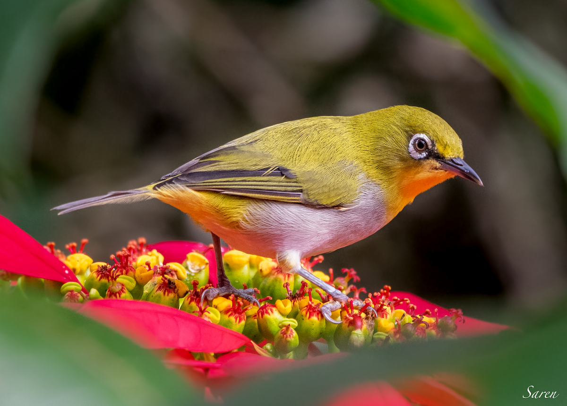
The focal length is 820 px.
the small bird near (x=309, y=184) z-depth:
22.1 centimetres
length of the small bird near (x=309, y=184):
11.2 centimetres
